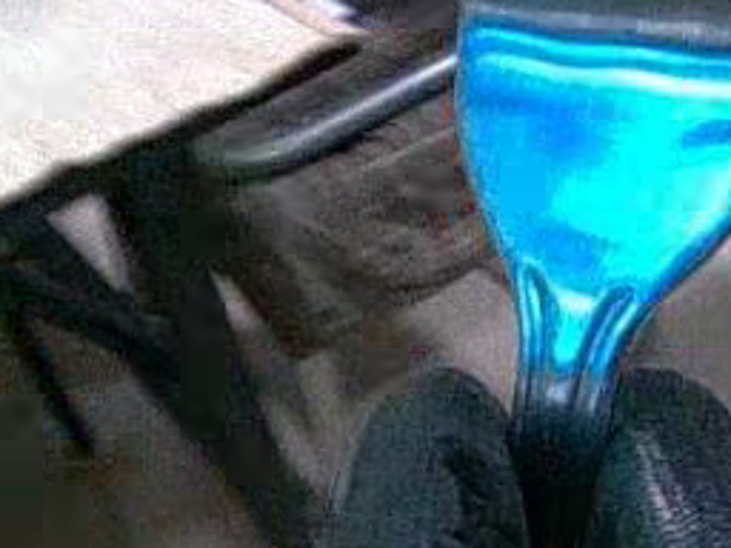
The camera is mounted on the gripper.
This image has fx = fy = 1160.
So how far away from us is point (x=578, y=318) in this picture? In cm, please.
Around 9.7cm
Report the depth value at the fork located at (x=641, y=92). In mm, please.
Around 106mm
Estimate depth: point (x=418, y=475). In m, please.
Around 0.075m
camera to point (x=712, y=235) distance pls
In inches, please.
Around 4.0in
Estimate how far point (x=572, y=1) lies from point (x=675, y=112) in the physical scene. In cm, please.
Around 1.5cm
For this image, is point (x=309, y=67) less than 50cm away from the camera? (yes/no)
Yes
